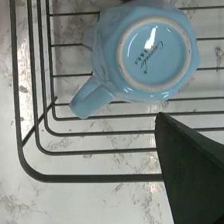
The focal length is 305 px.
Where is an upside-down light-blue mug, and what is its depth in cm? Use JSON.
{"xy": [147, 53], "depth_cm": 19.3}
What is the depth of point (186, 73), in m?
0.19
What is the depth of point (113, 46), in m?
0.19
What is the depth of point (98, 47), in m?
0.20
